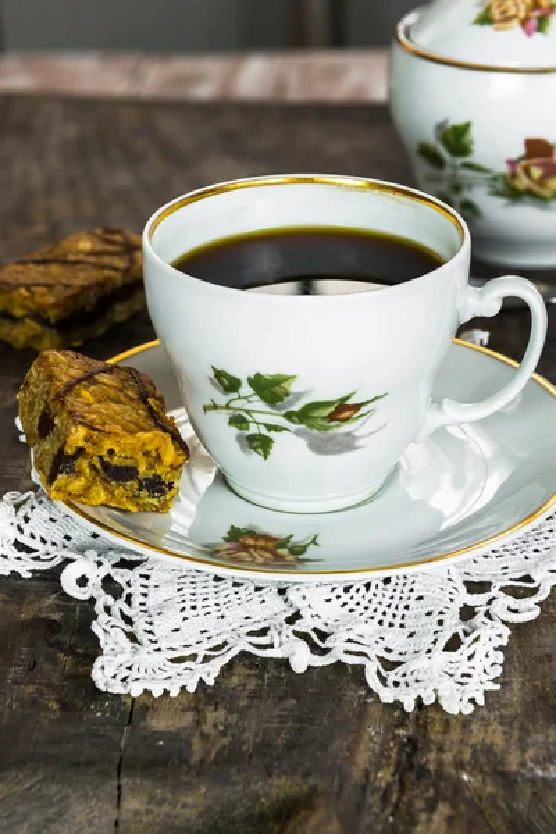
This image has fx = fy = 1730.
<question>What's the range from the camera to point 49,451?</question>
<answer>Approx. 43.9 cm</answer>
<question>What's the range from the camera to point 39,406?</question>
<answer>Approx. 45.0 cm</answer>
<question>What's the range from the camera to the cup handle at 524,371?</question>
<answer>Approx. 45.1 cm</answer>
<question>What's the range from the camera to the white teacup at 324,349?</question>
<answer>Approx. 41.1 cm</answer>
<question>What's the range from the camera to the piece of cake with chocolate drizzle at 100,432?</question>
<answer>Approx. 42.7 cm</answer>
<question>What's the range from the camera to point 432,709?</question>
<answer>Approx. 39.1 cm</answer>
